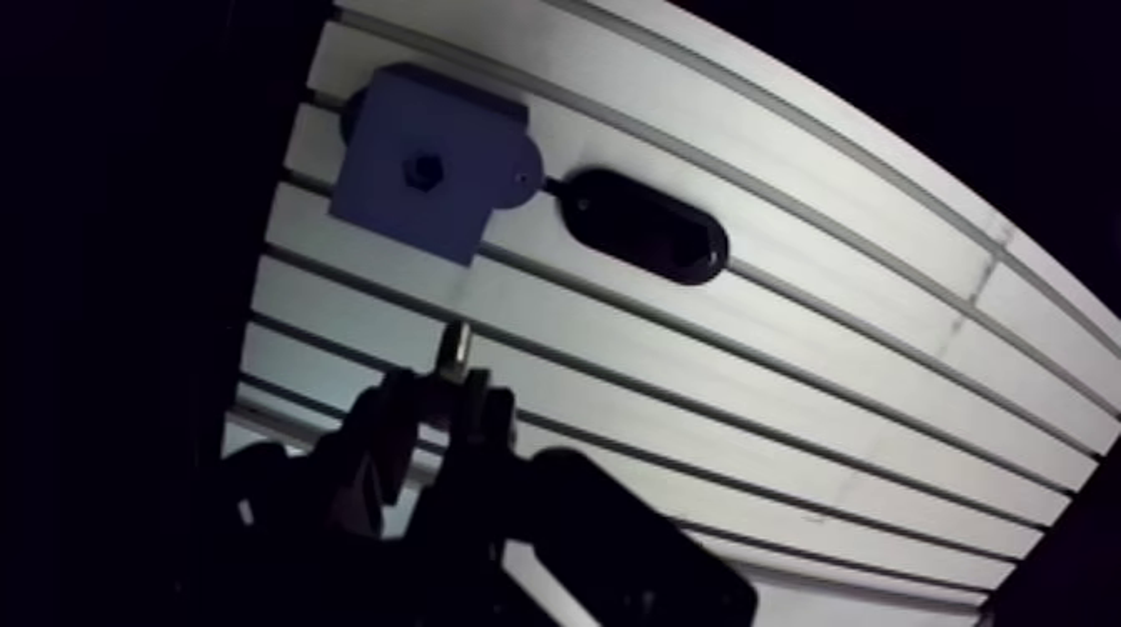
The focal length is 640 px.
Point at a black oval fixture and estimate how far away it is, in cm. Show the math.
Pixel: (628, 220)
Endpoints: (550, 187), (725, 262)
Size in the image = sqrt((725 - 550)^2 + (262 - 187)^2) = 190 px
True size: about 11.2 cm
Depth = focal length * true size / size in the image = 640 * 11.2 / 190 = 37.7 cm
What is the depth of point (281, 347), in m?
0.400
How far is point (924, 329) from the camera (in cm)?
40.8
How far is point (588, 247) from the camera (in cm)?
37.6
